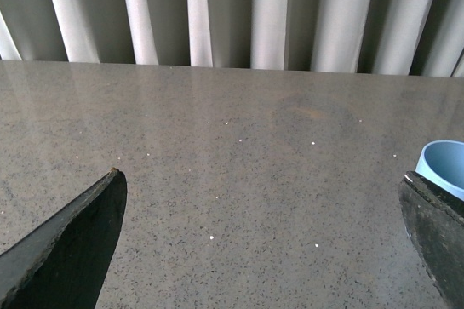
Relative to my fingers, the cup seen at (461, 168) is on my right.
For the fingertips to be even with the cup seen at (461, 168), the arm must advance 19 centimetres.
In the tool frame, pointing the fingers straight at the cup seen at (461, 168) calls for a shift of 23 centimetres right and 15 centimetres down.
